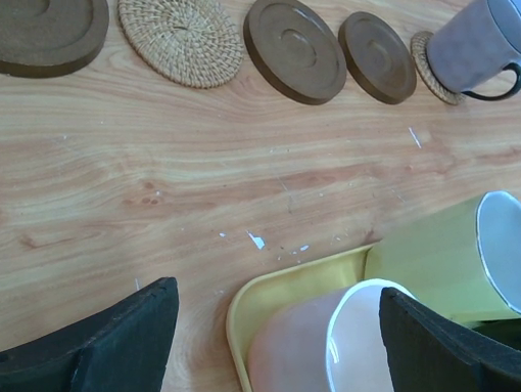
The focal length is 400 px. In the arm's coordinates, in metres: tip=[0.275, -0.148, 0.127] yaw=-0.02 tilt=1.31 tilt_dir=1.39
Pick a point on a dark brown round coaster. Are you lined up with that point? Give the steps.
Dark brown round coaster: at (380, 63)
Where the gripper would land if it went straight down: (178, 333)
Error right in the picture ≈ 0.183 m
Error up in the picture ≈ 0.308 m
Picture right, in the arm's axes = (cos(yaw), sin(yaw)) = (cos(-0.02), sin(-0.02)) = (1.000, -0.020)
Picture up, in the arm's axes = (-sin(yaw), cos(yaw)) = (0.020, 1.000)
Move = error right × picture right + error up × picture up = 0.183 × (1.000, -0.020) + 0.308 × (0.020, 1.000) = (0.189, 0.304) m
New position = tip + move = (0.275, -0.148) + (0.189, 0.304) = (0.464, 0.156) m
Length of the move = √(0.189² + 0.304²) = 0.358 m
Lined up (within 0.02 m)? 0.358 ≥ 0.02, so no
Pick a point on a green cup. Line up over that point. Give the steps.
Green cup: at (471, 260)
Where the gripper would land if it went straight down: (178, 333)
Error right in the picture ≈ 0.149 m
Error up in the picture ≈ 0.047 m
Picture right, in the arm's axes = (cos(yaw), sin(yaw)) = (cos(-0.02), sin(-0.02)) = (1.000, -0.020)
Picture up, in the arm's axes = (-sin(yaw), cos(yaw)) = (0.020, 1.000)
Move = error right × picture right + error up × picture up = 0.149 × (1.000, -0.020) + 0.047 × (0.020, 1.000) = (0.150, 0.044) m
New position = tip + move = (0.275, -0.148) + (0.150, 0.044) = (0.425, -0.104) m
Length of the move = √(0.150² + 0.044²) = 0.156 m
Lined up before the move (within 0.02 m)? 0.156 ≥ 0.02, so no
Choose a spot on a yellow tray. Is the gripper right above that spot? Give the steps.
Yellow tray: at (276, 291)
Where the gripper would land if it went straight down: (178, 333)
Error right in the picture ≈ 0.066 m
Error up in the picture ≈ 0.036 m
Picture right, in the arm's axes = (cos(yaw), sin(yaw)) = (cos(-0.02), sin(-0.02)) = (1.000, -0.020)
Picture up, in the arm's axes = (-sin(yaw), cos(yaw)) = (0.020, 1.000)
Move = error right × picture right + error up × picture up = 0.066 × (1.000, -0.020) + 0.036 × (0.020, 1.000) = (0.067, 0.035) m
New position = tip + move = (0.275, -0.148) + (0.067, 0.035) = (0.342, -0.113) m
Length of the move = √(0.067² + 0.035²) = 0.076 m
Lined up (within 0.02 m)? 0.076 ≥ 0.02, so no
